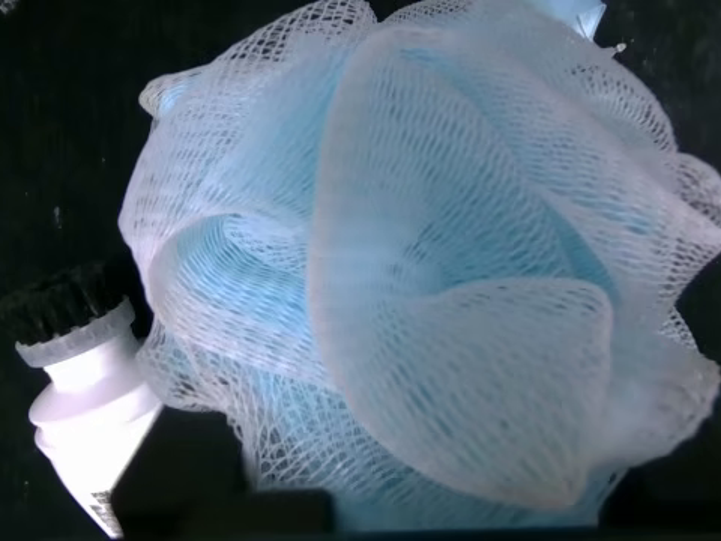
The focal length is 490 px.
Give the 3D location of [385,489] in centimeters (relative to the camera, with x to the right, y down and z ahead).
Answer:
(0.4, 3.2, 7.1)

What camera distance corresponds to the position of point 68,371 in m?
0.114

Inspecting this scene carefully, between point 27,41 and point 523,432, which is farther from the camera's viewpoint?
point 27,41

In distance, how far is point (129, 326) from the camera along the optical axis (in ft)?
0.388

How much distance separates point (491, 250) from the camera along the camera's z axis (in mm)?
79

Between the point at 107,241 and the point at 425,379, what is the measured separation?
0.337 ft

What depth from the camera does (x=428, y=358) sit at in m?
0.069

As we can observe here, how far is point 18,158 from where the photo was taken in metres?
0.120

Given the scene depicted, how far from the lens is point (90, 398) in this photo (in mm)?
115

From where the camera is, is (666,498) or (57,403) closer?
(666,498)

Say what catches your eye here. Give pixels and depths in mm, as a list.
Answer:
- bath pouf [445, 256]: 78 mm

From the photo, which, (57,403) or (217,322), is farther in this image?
(57,403)

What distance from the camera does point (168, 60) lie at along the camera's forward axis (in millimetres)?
120

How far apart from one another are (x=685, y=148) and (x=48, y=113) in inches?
7.55

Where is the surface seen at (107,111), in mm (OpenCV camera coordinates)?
(-64, -40, 121)

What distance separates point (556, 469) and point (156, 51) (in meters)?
0.124

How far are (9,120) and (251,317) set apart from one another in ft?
0.299

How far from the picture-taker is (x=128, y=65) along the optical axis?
0.119m
